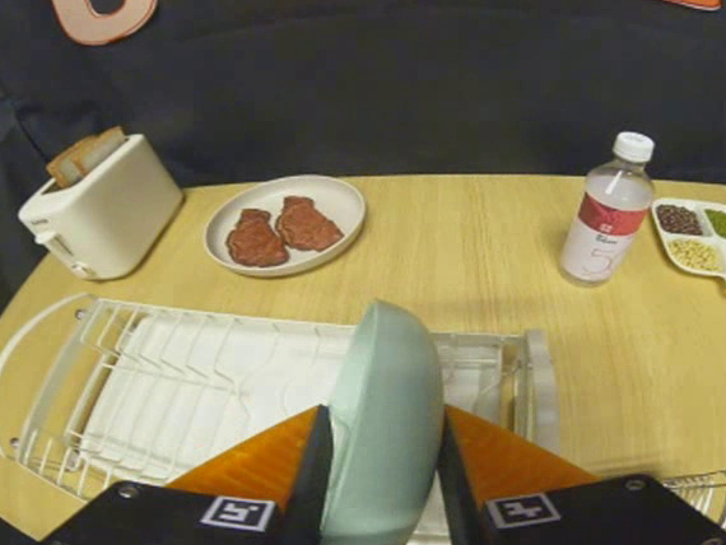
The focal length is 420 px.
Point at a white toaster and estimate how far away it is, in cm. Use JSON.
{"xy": [98, 219], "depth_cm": 39.9}
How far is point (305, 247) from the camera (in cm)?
44.3
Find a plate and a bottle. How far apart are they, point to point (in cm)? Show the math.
Plate: pixel (336, 198), depth ≈ 48.8 cm
Bottle: pixel (619, 191), depth ≈ 28.3 cm
Difference in the image plane ≈ 23.9 cm
Depth difference = 48.8 - 28.3 = 20.5 cm
Distance = sqrt(difference in the image plane^2 + depth difference^2) = sqrt(23.9^2 + 20.5^2) = 31.5 cm
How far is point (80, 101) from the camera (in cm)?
52.7
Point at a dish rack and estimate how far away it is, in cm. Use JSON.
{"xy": [172, 378], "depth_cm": 35.6}
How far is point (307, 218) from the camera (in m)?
0.464
